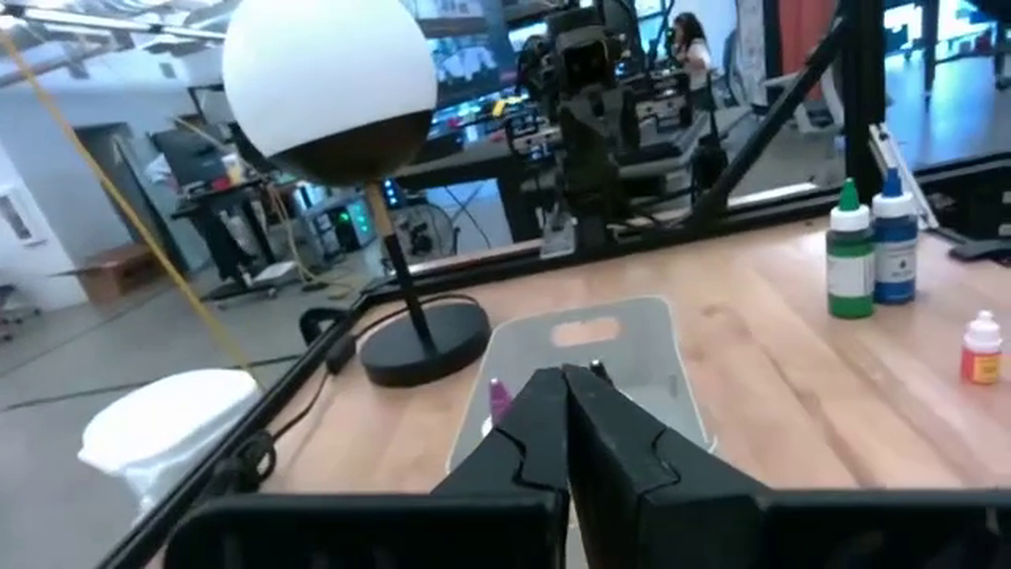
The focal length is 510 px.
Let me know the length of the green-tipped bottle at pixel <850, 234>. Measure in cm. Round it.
12 centimeters.
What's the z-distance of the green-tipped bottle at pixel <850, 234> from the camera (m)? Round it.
I'd estimate 0.42 meters.
